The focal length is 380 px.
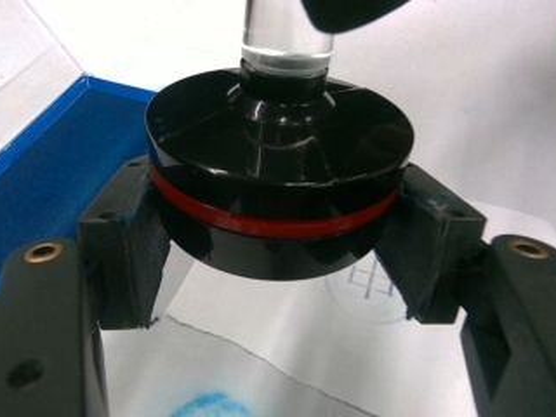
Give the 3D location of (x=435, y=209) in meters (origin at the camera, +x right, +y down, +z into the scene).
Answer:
(0.032, 0.000, 0.079)

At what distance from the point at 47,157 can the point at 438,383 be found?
8.10 inches

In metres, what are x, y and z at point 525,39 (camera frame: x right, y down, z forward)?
(0.161, -0.111, 0.259)

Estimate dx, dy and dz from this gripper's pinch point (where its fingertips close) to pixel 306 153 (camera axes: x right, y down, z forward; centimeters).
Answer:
(0.9, -0.6, -3.4)

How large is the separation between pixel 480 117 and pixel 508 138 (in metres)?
0.02

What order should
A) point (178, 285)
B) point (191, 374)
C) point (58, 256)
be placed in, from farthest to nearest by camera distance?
point (178, 285)
point (191, 374)
point (58, 256)

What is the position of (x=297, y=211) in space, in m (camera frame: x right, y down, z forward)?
(0.003, 0.000, 0.070)

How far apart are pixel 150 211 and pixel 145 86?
18.8cm

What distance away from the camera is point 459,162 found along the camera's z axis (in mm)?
198

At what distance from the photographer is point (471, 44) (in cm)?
25.8

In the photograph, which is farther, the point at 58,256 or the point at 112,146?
the point at 112,146

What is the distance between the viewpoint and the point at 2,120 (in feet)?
0.75

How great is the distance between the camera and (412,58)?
25.1cm

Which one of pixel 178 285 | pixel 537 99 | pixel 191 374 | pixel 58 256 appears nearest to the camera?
pixel 58 256

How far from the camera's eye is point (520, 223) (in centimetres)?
17.6

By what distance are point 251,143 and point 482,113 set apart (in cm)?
18.9

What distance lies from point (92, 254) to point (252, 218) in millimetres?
33

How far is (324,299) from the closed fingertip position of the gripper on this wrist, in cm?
6.8

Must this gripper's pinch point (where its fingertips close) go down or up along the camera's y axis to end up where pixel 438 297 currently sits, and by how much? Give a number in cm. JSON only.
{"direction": "down", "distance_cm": 2.3}

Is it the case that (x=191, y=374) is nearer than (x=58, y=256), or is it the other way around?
(x=58, y=256)

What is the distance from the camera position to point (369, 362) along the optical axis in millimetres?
142

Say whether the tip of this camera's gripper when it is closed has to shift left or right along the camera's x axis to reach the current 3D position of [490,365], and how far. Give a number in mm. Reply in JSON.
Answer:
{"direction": "right", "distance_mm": 42}

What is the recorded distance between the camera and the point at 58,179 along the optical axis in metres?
0.18

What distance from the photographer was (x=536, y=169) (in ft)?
0.64

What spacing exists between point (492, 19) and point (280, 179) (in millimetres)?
284

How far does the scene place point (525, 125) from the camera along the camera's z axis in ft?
0.69

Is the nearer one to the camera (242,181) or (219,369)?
(242,181)
